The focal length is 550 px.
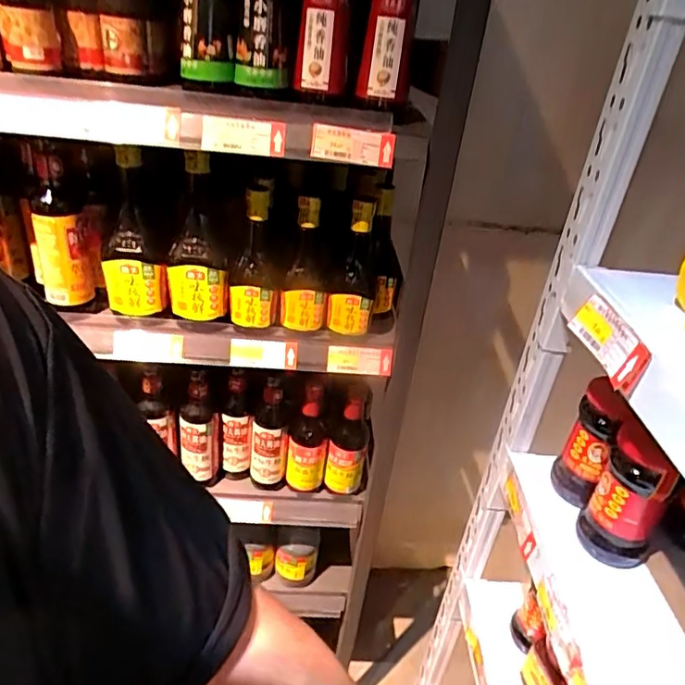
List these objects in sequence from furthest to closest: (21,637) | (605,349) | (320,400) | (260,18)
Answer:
(320,400) → (260,18) → (605,349) → (21,637)

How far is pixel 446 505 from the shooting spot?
1.69 m

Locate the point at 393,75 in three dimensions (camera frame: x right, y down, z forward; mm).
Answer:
(62, -323, 665)

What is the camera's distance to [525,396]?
61.9 centimetres

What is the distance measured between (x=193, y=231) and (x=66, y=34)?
0.997 feet

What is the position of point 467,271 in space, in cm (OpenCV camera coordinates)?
(28.7, -16.3, 126.6)

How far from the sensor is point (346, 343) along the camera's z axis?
819 millimetres

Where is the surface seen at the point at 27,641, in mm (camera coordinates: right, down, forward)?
(-127, 120, 221)

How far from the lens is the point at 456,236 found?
1177 millimetres

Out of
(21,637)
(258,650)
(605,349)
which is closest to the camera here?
(21,637)

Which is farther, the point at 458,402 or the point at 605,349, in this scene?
the point at 458,402

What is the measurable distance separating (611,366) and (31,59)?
29.19 inches

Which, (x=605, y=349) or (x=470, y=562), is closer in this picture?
(x=605, y=349)

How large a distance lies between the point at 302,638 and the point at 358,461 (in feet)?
1.96

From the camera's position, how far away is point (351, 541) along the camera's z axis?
1.22 m

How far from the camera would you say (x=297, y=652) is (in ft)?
1.09

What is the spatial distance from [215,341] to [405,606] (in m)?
1.36

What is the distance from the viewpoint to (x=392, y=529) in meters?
1.78

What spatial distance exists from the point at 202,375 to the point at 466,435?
89.8 centimetres

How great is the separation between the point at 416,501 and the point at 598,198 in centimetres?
134.4

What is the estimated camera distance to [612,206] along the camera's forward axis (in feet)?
1.65

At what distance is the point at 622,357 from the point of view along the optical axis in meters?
0.43

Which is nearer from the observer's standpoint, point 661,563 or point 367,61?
point 661,563
